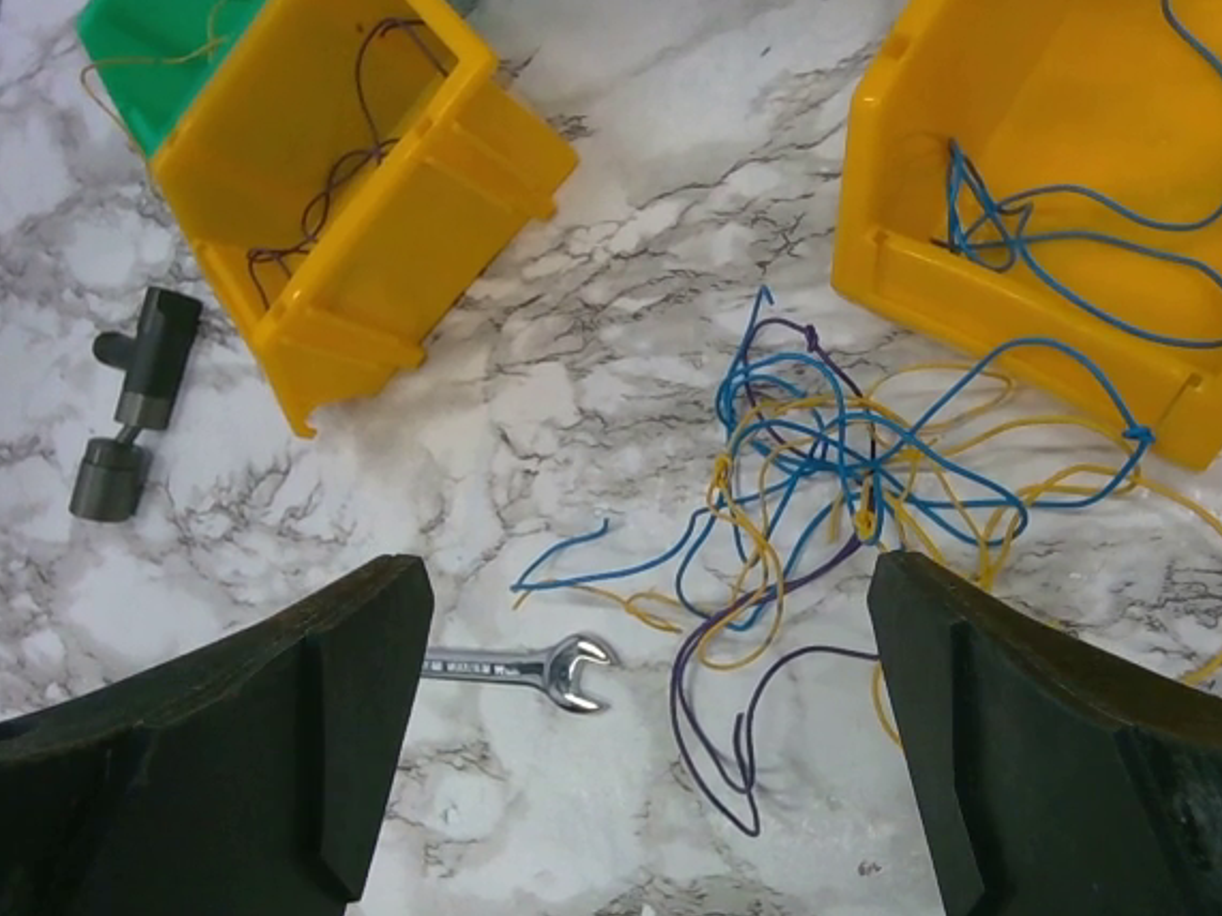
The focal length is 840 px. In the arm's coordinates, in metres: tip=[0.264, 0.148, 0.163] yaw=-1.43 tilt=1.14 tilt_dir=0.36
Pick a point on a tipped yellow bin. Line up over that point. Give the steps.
Tipped yellow bin: at (1107, 182)
Spot straight below the gripper: (862, 605)
Error right in the image ≈ 0.088 m
Error up in the image ≈ 0.127 m
Image right, in the arm's axes = (cos(yaw), sin(yaw)) = (cos(-1.43), sin(-1.43)) = (0.140, -0.990)
Image up, in the arm's axes = (-sin(yaw), cos(yaw)) = (0.990, 0.140)
Move = error right × image right + error up × image up = 0.088 × (0.140, -0.990) + 0.127 × (0.990, 0.140) = (0.138, -0.069) m
New position = tip + move = (0.264, 0.148) + (0.138, -0.069) = (0.402, 0.079) m
Length of the move = √(0.138² + (-0.069)²) = 0.154 m
Lined up before moving (within 0.02 m)? 0.154 ≥ 0.02, so no
